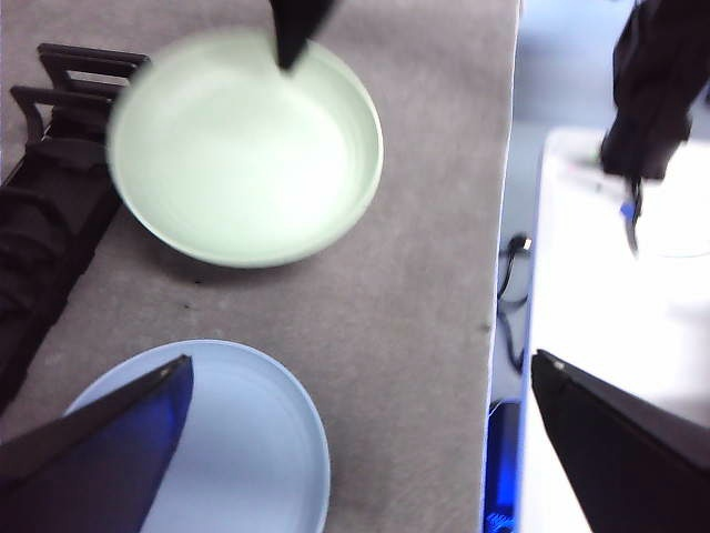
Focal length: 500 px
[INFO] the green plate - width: 0.210 m
